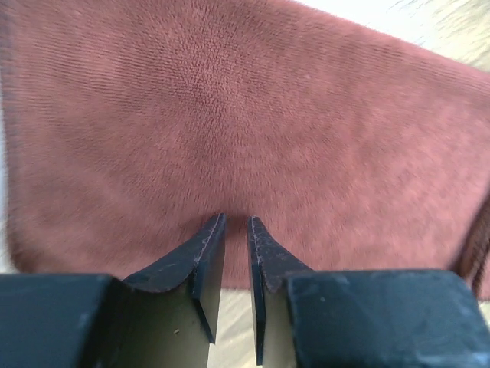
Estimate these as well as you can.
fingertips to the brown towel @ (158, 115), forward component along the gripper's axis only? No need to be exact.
roughly 2 cm
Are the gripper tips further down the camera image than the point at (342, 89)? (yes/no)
yes
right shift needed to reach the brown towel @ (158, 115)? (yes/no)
no
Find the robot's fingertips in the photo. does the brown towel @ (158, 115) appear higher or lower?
higher
